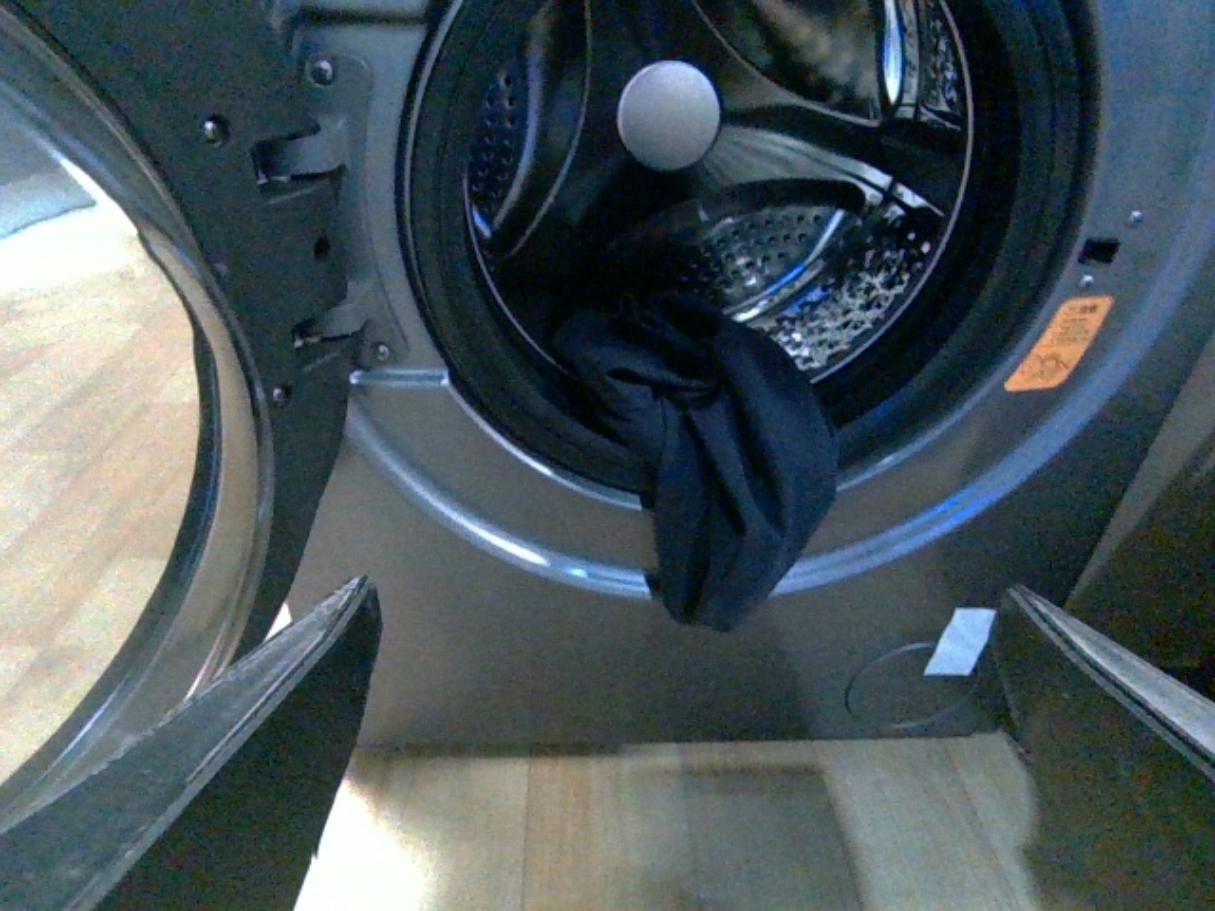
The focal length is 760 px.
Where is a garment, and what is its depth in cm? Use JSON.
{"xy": [724, 422], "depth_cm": 51.8}
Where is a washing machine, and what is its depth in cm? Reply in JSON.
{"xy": [242, 133], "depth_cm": 30.0}
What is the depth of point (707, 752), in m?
0.67
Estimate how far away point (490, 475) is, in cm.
47.7
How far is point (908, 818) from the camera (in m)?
0.62
